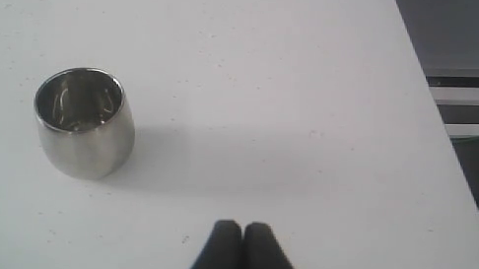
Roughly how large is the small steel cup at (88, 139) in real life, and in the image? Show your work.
Physical span ~ 9.2 cm
Endpoints: (74, 68), (96, 178)
Span in pixels = sqrt((96 - 74)**2 + (178 - 68)**2) = 112 px
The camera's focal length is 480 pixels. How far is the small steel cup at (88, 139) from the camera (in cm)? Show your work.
Distance from the camera = focal length * physical span / span in pixels = 480 * 9.2 / 112 = 39.4 cm
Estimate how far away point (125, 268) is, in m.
0.378
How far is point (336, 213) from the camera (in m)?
0.421
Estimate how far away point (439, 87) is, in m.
1.410
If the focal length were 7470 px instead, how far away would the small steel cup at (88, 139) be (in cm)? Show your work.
Distance from the camera = focal length * physical span / span in pixels = 7470 * 9.2 / 112 = 613.6 cm
